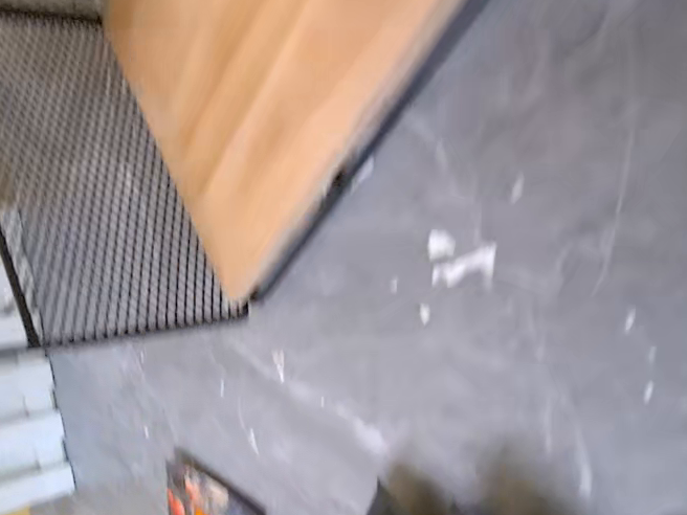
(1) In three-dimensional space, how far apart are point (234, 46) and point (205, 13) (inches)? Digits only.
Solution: 0.9
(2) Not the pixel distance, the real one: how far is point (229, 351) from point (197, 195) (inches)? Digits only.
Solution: 2.6
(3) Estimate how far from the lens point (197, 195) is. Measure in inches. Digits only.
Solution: 11.6
